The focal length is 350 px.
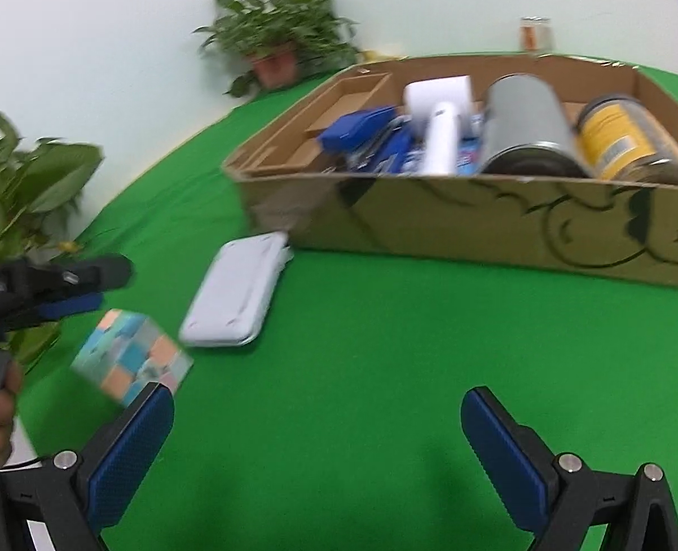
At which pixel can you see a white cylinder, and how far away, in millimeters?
[443,119], 262 millimeters

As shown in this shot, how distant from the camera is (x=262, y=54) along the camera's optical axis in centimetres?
80.7

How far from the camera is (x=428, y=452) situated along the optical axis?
14.8cm

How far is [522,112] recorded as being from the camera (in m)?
0.192

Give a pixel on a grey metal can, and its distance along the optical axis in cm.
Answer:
(527, 131), 17.1 cm

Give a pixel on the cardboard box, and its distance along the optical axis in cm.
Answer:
(510,226), 19.0 cm

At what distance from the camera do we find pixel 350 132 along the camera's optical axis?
23.1 centimetres

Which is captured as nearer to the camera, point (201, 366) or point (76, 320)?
point (201, 366)

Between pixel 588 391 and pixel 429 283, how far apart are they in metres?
0.125

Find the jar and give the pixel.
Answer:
[617, 136]

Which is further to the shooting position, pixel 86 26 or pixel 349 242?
pixel 86 26

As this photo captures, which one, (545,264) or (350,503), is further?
(545,264)

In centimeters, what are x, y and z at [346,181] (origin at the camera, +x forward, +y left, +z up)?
(22.1, -0.5, 6.1)

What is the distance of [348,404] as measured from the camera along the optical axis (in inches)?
7.11

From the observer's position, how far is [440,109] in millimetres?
273

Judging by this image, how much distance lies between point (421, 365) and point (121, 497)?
0.160 meters

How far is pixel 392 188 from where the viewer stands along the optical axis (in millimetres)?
210

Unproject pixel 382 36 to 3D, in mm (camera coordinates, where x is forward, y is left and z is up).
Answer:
(845, -142, 710)

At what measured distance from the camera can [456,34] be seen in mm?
750

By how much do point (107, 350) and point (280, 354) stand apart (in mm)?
115

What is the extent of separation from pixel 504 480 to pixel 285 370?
6.16 inches
